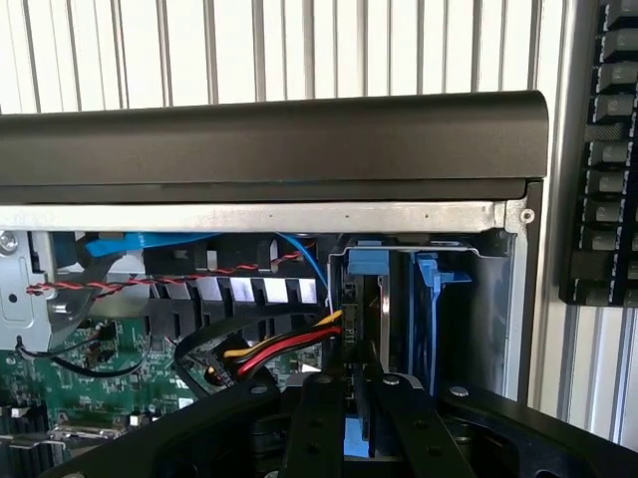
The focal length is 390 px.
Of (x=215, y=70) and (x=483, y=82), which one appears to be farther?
(x=215, y=70)

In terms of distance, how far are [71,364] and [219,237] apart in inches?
8.60

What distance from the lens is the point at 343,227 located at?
0.143 metres

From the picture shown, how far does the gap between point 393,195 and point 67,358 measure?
0.352 meters

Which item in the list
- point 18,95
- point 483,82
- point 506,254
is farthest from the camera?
point 18,95

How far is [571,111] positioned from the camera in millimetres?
276

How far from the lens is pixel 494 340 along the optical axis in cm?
17.3

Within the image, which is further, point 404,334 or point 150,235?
point 404,334

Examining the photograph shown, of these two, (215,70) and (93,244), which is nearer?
(93,244)

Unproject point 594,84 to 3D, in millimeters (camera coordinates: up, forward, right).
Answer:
(105, 256, 182)

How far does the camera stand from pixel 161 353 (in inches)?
13.24

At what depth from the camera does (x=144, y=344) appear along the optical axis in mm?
338

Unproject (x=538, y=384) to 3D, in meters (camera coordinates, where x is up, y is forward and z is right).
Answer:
(-0.115, 0.315, 0.178)

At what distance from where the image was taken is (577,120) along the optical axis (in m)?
0.274

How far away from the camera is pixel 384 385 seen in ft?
0.351

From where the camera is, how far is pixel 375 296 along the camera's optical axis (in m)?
0.165

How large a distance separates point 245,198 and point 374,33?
0.707 ft

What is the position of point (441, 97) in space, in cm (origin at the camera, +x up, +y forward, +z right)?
(5.2, 13.8, 4.3)

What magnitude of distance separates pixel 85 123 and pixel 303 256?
4.65 inches

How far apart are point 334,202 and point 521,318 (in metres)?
0.079

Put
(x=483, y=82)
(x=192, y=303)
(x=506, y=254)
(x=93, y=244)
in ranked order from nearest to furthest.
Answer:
(x=506, y=254), (x=93, y=244), (x=192, y=303), (x=483, y=82)

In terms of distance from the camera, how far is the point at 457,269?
18.7 centimetres

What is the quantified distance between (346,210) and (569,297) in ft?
0.742
